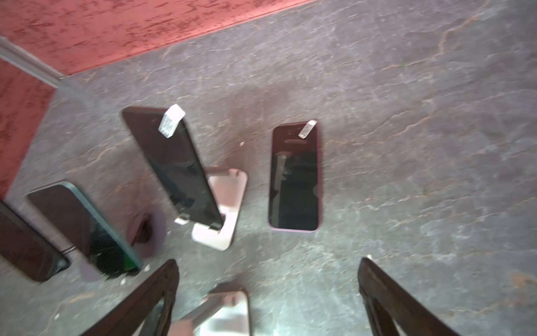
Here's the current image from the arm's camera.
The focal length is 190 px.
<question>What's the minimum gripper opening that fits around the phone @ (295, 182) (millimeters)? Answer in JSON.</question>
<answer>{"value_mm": 70}</answer>
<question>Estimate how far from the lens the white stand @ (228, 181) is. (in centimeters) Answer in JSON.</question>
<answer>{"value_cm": 30.2}</answer>
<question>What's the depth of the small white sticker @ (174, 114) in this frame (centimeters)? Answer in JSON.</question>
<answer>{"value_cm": 14.6}</answer>
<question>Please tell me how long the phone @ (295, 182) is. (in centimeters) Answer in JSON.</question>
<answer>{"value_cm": 14.8}</answer>
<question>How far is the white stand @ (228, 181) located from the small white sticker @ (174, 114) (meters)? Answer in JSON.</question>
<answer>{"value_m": 0.168}</answer>
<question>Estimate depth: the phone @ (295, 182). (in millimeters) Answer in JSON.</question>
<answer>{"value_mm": 267}</answer>
